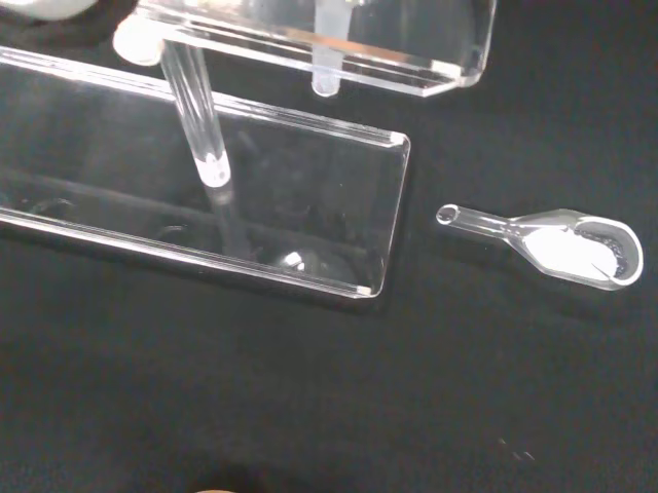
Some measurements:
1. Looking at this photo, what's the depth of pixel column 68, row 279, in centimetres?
~31.7 cm
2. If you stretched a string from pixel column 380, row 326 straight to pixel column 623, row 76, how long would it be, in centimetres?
~21.3 cm
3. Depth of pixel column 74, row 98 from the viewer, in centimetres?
~34.7 cm
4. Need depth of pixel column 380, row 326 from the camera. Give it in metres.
~0.319 m
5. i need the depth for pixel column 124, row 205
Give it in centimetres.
~33.0 cm
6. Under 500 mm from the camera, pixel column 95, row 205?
yes
